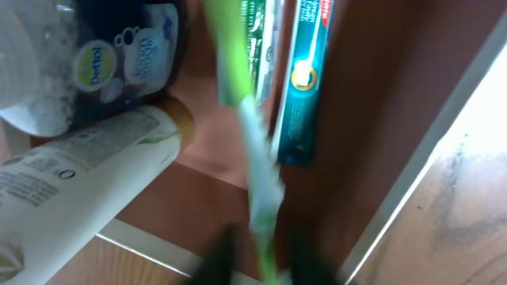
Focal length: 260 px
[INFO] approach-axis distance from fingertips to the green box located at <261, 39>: 7.8 centimeters
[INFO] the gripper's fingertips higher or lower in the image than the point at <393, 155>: lower
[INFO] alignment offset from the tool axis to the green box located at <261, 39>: 0.4 centimeters right, 6.1 centimeters up
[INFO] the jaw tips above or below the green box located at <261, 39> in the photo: below
